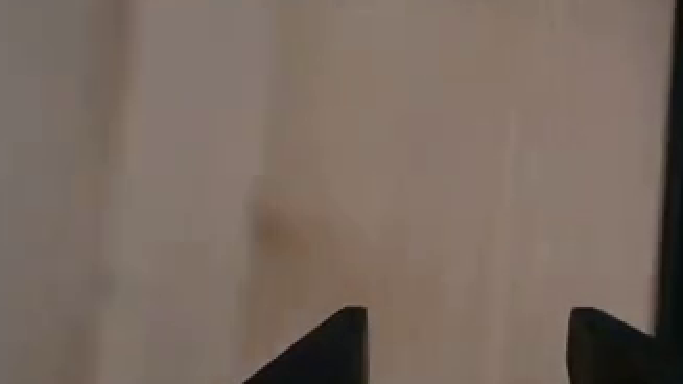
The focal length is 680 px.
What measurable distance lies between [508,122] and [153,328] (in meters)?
0.147

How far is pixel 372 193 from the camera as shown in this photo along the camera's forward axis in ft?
0.807

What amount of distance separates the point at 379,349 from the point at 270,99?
98 millimetres

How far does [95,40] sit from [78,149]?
0.123ft

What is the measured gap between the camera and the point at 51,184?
9.44 inches

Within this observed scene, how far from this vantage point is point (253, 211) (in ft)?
0.797

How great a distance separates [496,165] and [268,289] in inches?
3.72

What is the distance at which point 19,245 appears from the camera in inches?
9.38

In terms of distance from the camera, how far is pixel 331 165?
0.245m

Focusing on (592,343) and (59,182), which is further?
(59,182)

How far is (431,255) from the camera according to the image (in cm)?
24.6

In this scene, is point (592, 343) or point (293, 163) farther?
point (293, 163)

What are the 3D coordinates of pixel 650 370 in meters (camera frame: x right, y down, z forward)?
(0.037, 0.021, 0.077)

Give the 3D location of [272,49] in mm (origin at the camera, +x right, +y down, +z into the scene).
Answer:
(-24, -50, 246)

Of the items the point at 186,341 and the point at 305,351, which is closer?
the point at 305,351

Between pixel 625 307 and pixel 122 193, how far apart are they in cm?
19.0

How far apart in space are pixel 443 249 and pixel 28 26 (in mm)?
162

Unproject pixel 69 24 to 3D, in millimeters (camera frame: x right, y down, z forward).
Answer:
(-91, -57, 243)

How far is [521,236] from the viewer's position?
0.815 feet

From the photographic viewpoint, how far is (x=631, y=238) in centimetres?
25.1

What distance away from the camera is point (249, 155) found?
0.801 ft
